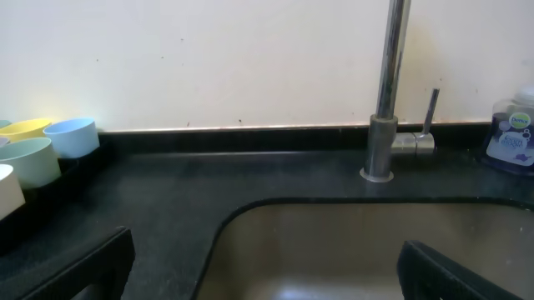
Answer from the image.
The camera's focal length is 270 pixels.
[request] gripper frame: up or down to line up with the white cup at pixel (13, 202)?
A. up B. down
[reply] B.
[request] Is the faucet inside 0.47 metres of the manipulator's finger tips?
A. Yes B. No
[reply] A.
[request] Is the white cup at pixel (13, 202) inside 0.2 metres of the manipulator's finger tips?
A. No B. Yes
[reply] A.
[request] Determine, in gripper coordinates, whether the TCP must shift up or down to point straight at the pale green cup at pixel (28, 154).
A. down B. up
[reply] A.
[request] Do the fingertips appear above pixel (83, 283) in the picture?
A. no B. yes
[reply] B.
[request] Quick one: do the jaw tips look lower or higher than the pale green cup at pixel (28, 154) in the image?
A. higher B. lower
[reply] B.
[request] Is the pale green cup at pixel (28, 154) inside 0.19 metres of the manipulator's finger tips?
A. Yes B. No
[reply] B.
